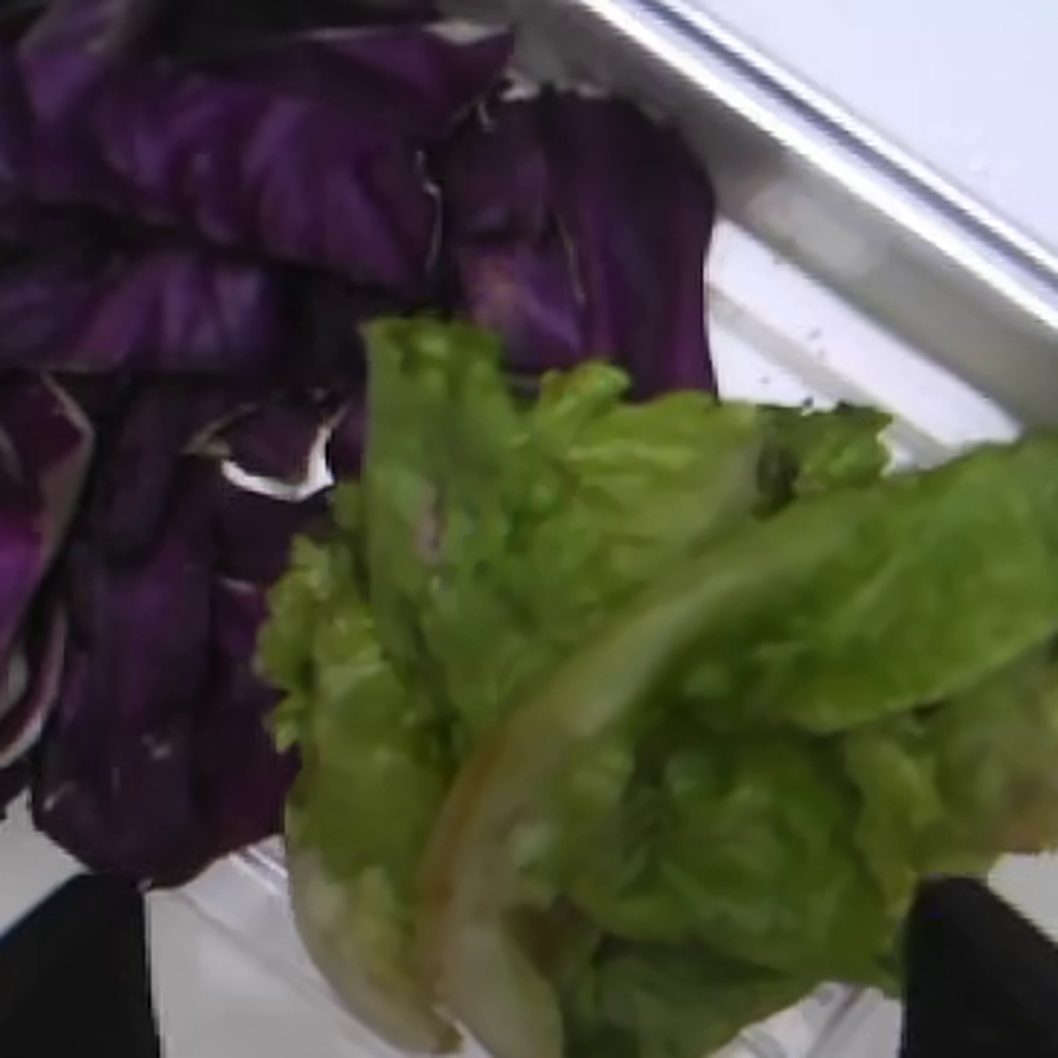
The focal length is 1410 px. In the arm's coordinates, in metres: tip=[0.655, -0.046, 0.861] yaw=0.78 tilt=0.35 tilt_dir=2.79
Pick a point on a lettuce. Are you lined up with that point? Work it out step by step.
Lettuce: at (710, 713)
Where the gripper would land: (589, 850)
Offset right in the image ≈ 0.015 m
Offset up in the image ≈ 0.016 m
Image right, in the arm's axes = (cos(yaw), sin(yaw)) = (cos(0.78), sin(0.78)) = (0.711, 0.703)
Image up, in the arm's axes = (-sin(yaw), cos(yaw)) = (-0.703, 0.711)
Move = offset right · image right + offset up · image up = 0.015 · (0.711, 0.703) + 0.016 · (-0.703, 0.711) = (-0.001, 0.022) m
Target = tip + move = (0.655, -0.046) + (-0.001, 0.022) = (0.654, -0.024) m
Length of the move = √((-0.001)² + 0.022²) = 0.022 m
Lined up (within 0.02 m)? 0.022 ≥ 0.02, so no
